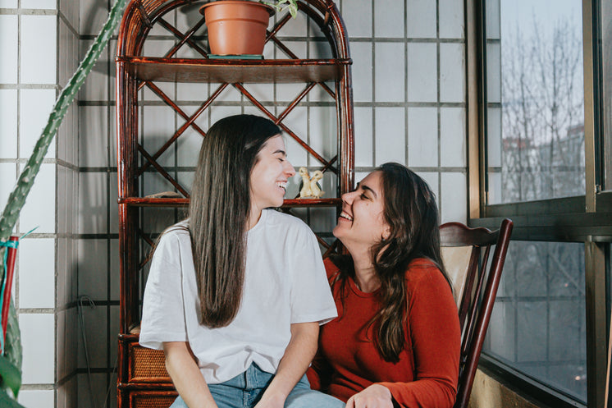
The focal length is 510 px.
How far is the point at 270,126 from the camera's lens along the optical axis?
1.58 m

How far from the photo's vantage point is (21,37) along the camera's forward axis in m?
1.99

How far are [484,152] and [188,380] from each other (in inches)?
63.4

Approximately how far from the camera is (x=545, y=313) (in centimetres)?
177

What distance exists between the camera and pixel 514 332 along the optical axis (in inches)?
79.2

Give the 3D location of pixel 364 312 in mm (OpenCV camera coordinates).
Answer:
(182, 337, 1599)

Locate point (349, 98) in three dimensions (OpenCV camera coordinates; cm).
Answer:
(17, -42, 203)

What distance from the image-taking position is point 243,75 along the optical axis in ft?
7.13

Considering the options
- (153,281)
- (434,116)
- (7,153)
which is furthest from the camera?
(434,116)

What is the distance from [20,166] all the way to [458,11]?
1.98 meters

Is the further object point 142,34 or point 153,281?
point 142,34

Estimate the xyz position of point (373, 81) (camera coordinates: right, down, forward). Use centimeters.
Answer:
(31, -56, 236)

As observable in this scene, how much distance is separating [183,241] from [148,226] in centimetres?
87

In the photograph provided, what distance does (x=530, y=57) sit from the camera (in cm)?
189

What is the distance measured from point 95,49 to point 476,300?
5.23 feet

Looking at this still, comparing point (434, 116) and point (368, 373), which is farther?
point (434, 116)

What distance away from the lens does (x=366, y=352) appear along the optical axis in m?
1.53

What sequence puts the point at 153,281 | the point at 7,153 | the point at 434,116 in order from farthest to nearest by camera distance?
the point at 434,116
the point at 7,153
the point at 153,281

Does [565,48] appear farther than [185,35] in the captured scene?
No

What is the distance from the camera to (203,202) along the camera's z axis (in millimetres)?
1510

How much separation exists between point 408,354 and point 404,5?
1.62 m

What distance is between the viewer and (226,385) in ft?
4.72

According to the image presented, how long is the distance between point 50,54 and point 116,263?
907mm
